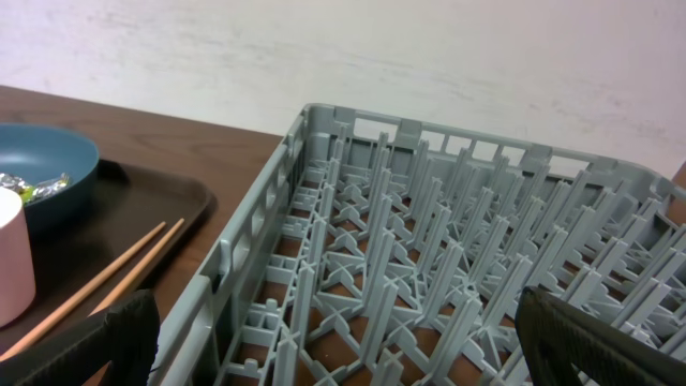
> Which side should I shove the black rectangular tray at (144, 197) from, right or left, so it slides out of the frame across the more distant side edge?
left
> If the camera were level and pointing due south, would the cup be toward the west or east?
east
> Splitting the image down the middle and listing items per half, on which half's list, left or right, does the cup appear?
left
